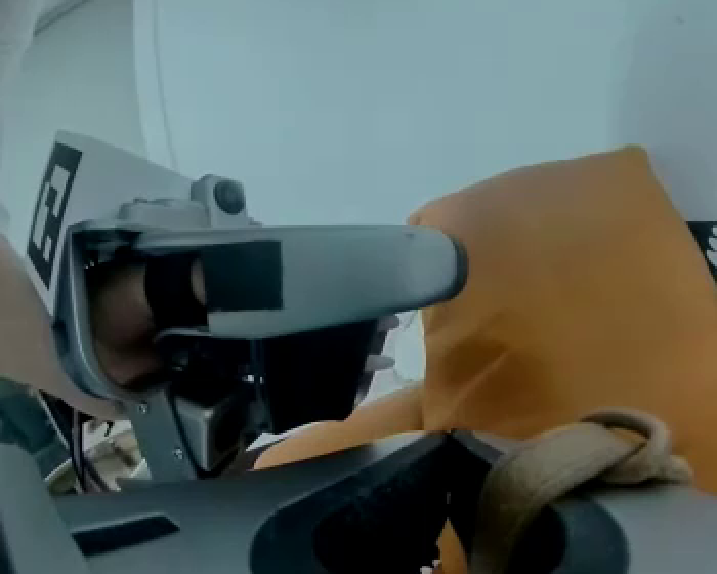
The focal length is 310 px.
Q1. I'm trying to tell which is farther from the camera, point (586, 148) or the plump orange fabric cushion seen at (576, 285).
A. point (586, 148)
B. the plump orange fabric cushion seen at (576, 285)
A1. A. point (586, 148)

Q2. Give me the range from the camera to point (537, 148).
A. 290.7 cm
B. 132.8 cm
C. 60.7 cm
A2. C. 60.7 cm

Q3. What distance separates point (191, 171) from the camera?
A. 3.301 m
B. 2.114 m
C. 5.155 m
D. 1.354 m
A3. D. 1.354 m

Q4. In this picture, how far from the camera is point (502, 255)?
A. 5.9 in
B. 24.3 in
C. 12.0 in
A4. C. 12.0 in

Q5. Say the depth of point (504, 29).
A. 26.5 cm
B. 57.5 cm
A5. B. 57.5 cm

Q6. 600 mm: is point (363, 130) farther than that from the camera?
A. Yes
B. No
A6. A. Yes

